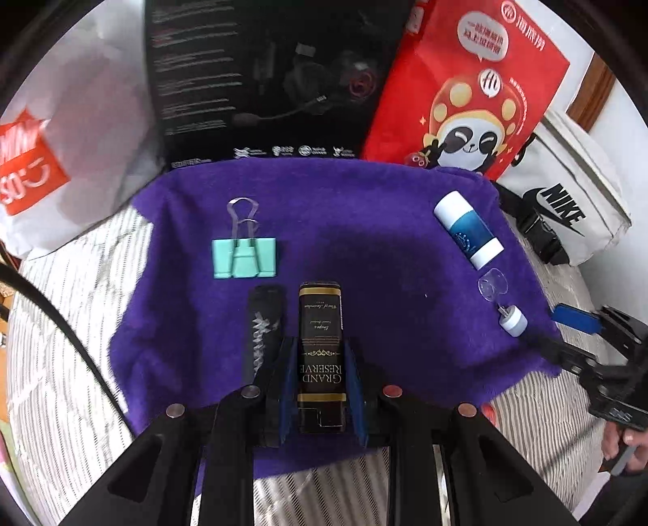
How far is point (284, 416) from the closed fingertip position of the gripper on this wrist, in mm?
60

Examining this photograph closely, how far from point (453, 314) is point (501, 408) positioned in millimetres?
101

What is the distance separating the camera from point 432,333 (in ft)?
0.56

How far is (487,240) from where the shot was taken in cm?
18.6

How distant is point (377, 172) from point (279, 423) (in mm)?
208

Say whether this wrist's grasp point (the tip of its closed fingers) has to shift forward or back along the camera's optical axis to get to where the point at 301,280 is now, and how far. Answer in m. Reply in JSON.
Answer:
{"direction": "forward", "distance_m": 0.042}

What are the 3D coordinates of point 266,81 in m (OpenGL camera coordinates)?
(-0.043, 0.162, -0.150)

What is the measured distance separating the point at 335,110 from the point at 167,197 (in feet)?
0.53

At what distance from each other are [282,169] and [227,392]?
0.548ft

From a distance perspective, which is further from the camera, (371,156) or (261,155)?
(371,156)

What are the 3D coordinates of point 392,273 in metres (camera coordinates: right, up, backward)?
(0.057, 0.006, -0.189)

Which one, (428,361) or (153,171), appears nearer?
(428,361)

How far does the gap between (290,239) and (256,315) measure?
0.07m

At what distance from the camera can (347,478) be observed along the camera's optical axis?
4.67 inches

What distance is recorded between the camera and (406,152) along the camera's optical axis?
225mm

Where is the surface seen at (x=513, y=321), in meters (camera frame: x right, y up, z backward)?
(0.170, -0.035, -0.168)

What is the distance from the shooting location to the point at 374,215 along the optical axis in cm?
21.4

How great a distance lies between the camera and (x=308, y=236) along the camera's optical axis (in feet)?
0.63

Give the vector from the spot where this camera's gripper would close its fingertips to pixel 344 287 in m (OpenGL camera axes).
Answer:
(0.018, 0.030, -0.045)

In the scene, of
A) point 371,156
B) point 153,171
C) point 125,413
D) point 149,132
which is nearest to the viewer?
point 125,413

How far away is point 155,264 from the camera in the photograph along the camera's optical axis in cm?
12.8

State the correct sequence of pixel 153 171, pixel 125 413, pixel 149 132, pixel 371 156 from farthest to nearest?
1. pixel 371 156
2. pixel 153 171
3. pixel 149 132
4. pixel 125 413

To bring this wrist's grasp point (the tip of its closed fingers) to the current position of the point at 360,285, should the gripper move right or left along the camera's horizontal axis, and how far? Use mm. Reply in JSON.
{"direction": "right", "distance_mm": 30}

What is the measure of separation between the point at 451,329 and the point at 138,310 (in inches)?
8.47

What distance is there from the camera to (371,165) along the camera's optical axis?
20.2 cm

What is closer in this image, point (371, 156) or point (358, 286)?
point (358, 286)

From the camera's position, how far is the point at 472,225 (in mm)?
194
